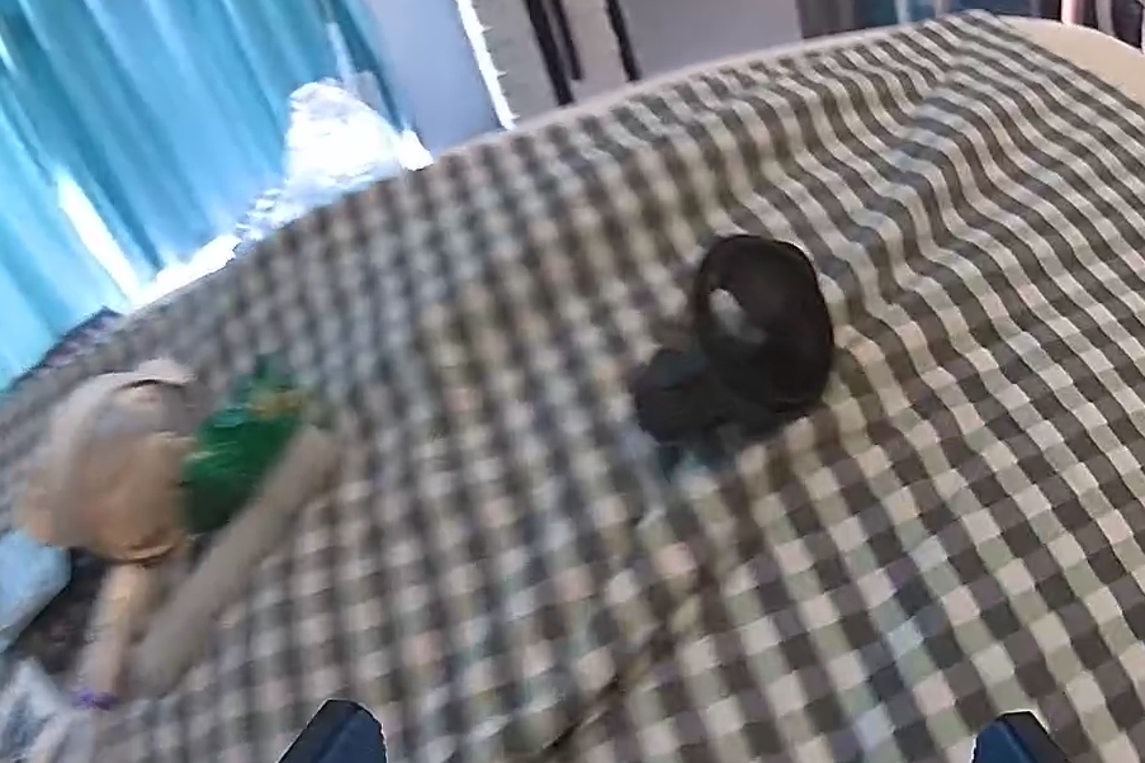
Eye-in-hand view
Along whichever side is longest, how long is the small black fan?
7.9 centimetres.

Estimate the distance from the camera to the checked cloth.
21.2 centimetres.

